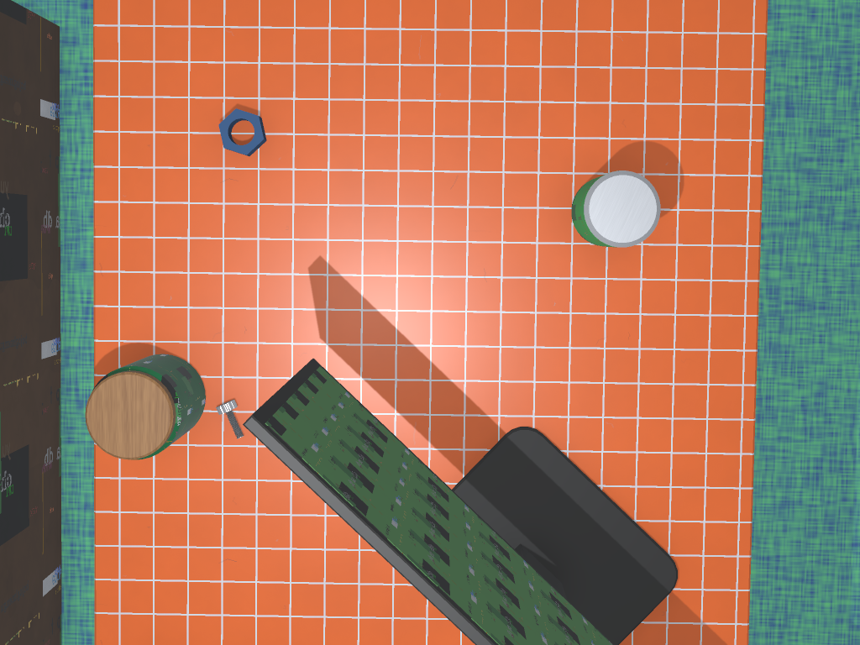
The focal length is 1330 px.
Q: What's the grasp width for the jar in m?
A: 0.081m
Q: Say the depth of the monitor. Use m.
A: 0.962m
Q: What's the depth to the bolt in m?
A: 1.261m
